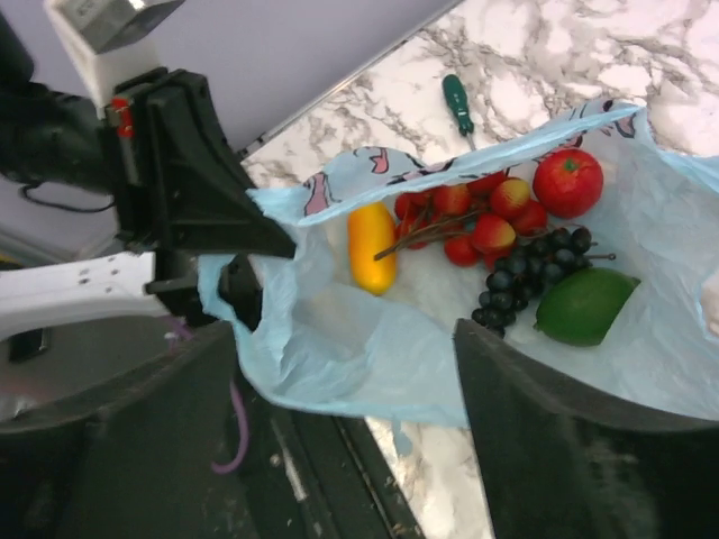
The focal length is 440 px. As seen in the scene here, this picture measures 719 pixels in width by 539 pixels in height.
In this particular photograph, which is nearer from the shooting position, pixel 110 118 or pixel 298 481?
pixel 110 118

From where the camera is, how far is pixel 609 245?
0.436 metres

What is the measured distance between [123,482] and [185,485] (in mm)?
30

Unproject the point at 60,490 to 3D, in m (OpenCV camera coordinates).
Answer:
(-0.043, 0.031, 0.062)

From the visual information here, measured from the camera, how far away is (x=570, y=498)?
0.217 feet

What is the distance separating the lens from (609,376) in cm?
39.4

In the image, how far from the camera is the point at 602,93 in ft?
1.648

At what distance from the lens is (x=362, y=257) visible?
46.4 cm

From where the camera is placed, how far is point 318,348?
33.1 centimetres

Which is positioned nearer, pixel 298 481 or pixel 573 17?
pixel 298 481

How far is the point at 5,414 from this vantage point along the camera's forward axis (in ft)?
1.924

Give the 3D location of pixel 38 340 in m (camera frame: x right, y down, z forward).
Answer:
(-0.486, 0.104, 0.654)

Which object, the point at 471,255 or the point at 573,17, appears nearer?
the point at 471,255

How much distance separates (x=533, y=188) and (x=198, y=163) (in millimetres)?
337

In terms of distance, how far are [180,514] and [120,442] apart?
3.6 cm

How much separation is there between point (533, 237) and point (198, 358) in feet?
1.248

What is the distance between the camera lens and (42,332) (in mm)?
659
